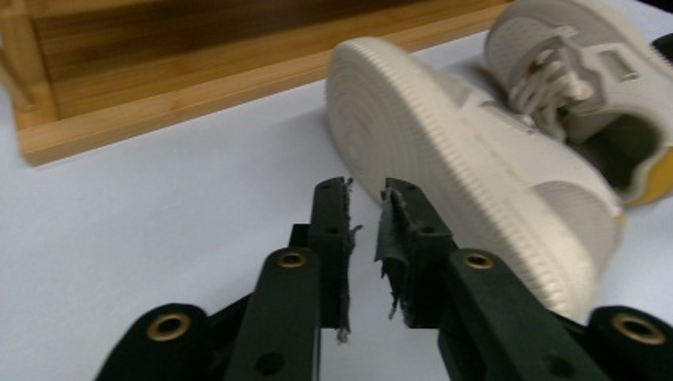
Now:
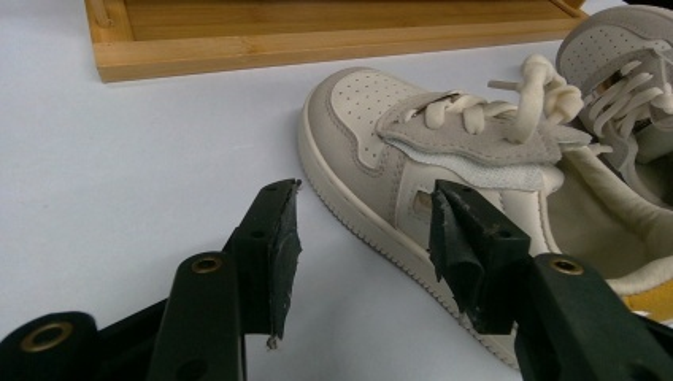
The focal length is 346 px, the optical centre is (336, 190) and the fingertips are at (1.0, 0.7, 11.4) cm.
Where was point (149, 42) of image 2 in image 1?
[73, 118]
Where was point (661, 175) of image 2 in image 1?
[598, 152]
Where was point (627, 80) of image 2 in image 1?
[543, 69]
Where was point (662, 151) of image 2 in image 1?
[589, 133]
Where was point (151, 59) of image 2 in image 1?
[75, 136]
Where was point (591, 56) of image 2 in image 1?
[511, 48]
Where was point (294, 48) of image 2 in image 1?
[218, 95]
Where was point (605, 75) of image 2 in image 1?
[525, 66]
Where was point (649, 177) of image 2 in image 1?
[588, 154]
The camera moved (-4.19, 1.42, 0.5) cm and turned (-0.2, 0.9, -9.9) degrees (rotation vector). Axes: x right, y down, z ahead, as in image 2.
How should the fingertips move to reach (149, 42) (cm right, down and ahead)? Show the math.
Same point in image 1: (73, 118)
Lens distortion: small
Without the rotation = (73, 118) rotated by (0.2, -0.9, 9.9) degrees = (81, 71)
Parallax in x = 81 - 149 = -68 px
Pixels from centre = 81 - 336 = -255 px
Depth = (focal length * move right - pixels from centre * move ahead) / parallax = (346 * (-4.19) - (-255) * 0.5) / (-68) = (-1449.74 - (-127.5)) / (-68) = -1322.24 / (-68) = 19.4 cm
Right of the camera ~ -10.6 cm
Down from the camera ~ -8.4 cm
From the fingertips = (right, down, depth) - fingertips = (-10.6, -8.4, 19.4) - (1.0, 0.7, 11.4) = (-11.6, -9.1, 8.0) cm
Would the fingertips close on that exact spot? no
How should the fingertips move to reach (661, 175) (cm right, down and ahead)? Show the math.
Same point in image 1: (598, 152)
Lens distortion: small
Without the rotation = (598, 152) rotated by (0.2, -0.9, 9.9) degrees = (592, 196)
Parallax in x = 592 - 661 = -69 px
Pixels from centre = 592 - 336 = 256 px
Depth = (focal length * move right - pixels from centre * move ahead) / parallax = (346 * (-4.19) - 256 * 0.5) / (-69) = (-1449.74 - 128) / (-69) = -1577.74 / (-69) = 22.9 cm
Right of the camera ~ 21.7 cm
Down from the camera ~ -1.0 cm
From the fingertips = (right, down, depth) - fingertips = (21.7, -1.0, 22.9) - (1.0, 0.7, 11.4) = (20.7, -1.7, 11.5) cm
Would the fingertips close on that exact spot? no
